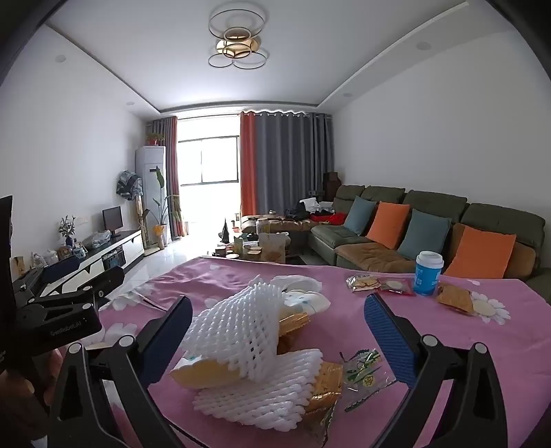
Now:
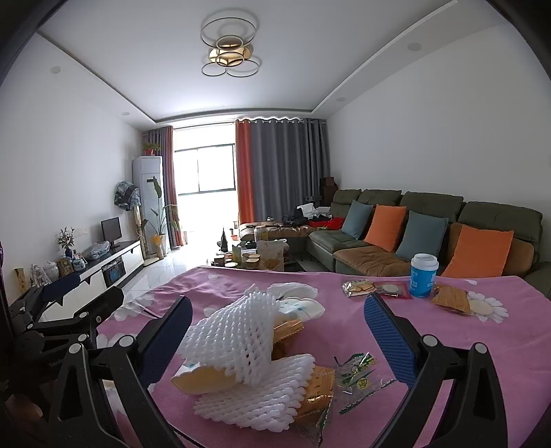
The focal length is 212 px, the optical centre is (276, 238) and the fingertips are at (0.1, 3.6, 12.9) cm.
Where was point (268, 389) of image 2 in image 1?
[273, 386]
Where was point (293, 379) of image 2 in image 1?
[301, 376]
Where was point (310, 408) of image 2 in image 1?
[316, 405]
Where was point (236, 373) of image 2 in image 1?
[240, 368]
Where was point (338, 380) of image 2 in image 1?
[344, 377]
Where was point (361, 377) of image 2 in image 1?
[367, 374]
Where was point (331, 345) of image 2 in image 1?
[336, 340]
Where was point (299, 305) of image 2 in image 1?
[304, 298]
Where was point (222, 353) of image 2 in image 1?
[226, 346]
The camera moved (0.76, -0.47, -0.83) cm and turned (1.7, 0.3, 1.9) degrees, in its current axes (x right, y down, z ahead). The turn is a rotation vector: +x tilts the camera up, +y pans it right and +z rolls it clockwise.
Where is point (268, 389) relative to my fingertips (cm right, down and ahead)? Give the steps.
In image 1: (273, 386)
Lens distortion: too large to triangulate
Depth by eye ≈ 13.0 cm
Right of the camera ≈ -0.7 cm
Down from the camera ≈ 11.4 cm
Offset = (right, down, depth) - fingertips = (-0.7, 11.4, 13.0) - (0.1, 3.6, 12.9) = (-0.8, 7.8, 0.1) cm
Would closing now pinch that exact spot? no
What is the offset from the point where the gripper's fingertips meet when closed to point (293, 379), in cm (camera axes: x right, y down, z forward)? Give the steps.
In image 1: (301, 376)
Lens distortion: too large to triangulate
Depth by eye ≈ 13.3 cm
Right of the camera ≈ 1.3 cm
Down from the camera ≈ 10.6 cm
Offset = (right, down, depth) - fingertips = (1.3, 10.6, 13.3) - (0.1, 3.6, 12.9) = (1.2, 7.0, 0.4) cm
Would closing now pinch that exact spot? no
